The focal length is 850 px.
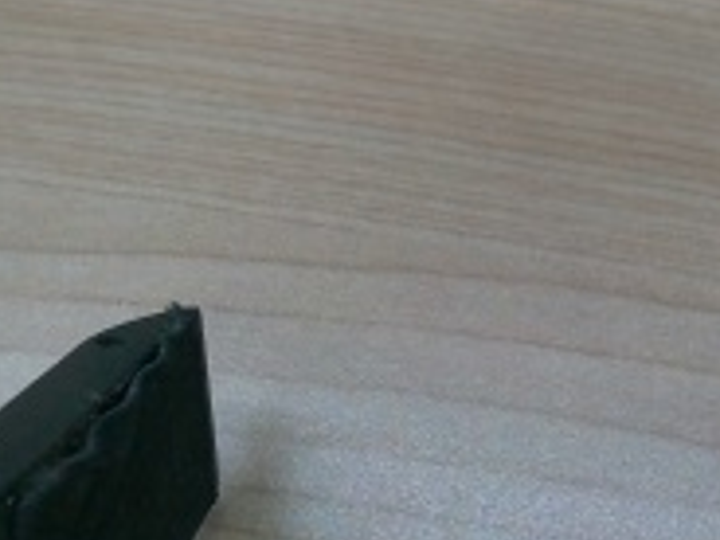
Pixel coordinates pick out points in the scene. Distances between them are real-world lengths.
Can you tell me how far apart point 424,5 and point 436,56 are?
1.1 centimetres

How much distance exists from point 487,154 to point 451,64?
1.8 cm

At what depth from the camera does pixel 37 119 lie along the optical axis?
13.9cm

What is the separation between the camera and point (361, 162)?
127 millimetres

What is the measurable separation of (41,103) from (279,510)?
0.249ft

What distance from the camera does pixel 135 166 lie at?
132mm

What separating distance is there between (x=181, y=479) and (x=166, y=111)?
7.0cm

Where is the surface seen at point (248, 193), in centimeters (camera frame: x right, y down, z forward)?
(-1.5, -1.1, 12.7)

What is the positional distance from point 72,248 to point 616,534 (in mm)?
83

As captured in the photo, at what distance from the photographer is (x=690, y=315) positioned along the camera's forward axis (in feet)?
0.35

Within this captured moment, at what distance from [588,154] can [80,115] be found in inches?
3.05

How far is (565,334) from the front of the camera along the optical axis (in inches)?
4.28

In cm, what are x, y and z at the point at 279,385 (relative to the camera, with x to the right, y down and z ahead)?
(-1.0, 1.5, 11.2)

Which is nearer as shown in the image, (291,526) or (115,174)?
(291,526)

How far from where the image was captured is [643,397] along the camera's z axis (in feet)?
0.34

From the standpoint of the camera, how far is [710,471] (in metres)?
0.10

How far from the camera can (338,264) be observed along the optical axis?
11.9 centimetres

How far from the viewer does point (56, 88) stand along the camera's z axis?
14.2 cm

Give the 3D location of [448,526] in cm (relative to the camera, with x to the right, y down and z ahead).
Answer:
(1.1, 3.0, 10.0)

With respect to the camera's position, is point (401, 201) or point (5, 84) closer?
point (401, 201)
